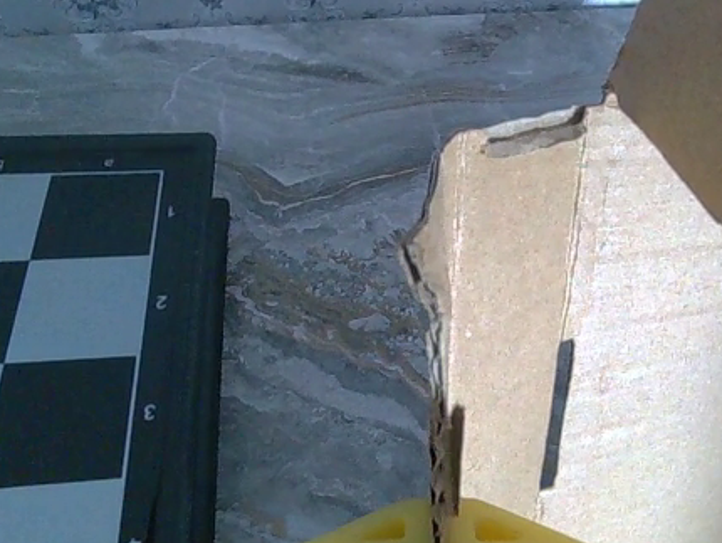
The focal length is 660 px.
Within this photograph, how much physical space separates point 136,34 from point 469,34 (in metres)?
0.19

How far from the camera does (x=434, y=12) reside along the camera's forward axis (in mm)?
399

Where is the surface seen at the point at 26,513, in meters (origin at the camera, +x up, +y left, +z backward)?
(-0.067, 0.092, -0.188)

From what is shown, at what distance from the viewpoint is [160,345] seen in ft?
0.72

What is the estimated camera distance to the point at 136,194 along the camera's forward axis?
0.837 ft

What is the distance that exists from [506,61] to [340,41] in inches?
3.74

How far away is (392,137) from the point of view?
335 mm

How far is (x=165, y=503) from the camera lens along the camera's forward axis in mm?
190

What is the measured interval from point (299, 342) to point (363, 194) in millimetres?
83

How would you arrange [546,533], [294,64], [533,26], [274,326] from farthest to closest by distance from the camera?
[533,26]
[294,64]
[274,326]
[546,533]

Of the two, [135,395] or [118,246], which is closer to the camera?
[135,395]

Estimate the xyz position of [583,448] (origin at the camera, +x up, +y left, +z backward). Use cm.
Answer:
(-4.4, -5.6, -16.0)

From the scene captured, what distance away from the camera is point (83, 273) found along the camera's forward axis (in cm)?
23.5

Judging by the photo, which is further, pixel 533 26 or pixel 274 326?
pixel 533 26

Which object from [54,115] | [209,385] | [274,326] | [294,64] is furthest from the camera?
[294,64]

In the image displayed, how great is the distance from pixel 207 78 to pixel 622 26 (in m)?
0.25

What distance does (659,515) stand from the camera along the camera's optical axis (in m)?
0.17

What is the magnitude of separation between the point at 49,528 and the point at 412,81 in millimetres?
270

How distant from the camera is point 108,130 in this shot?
1.091 ft

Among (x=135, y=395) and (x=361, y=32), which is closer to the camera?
(x=135, y=395)

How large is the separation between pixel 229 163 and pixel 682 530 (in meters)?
0.24

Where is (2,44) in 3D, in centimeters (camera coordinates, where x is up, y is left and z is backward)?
(11.9, 18.8, -36.8)

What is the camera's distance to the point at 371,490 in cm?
23.2
